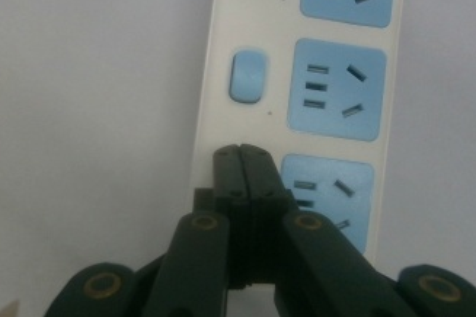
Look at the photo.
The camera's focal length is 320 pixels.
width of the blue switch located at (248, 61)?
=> ~1.2 centimetres
